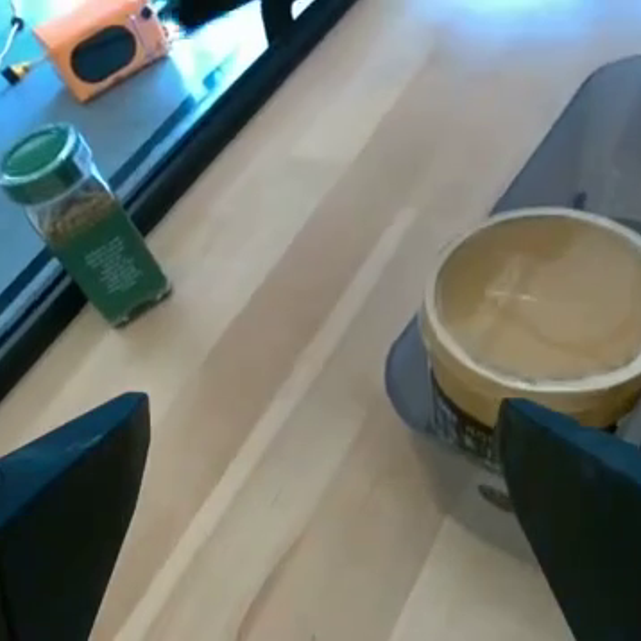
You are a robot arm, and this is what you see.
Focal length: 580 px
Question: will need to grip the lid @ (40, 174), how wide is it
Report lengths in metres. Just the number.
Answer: 0.041

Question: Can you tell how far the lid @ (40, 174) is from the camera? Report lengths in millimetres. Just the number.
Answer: 254

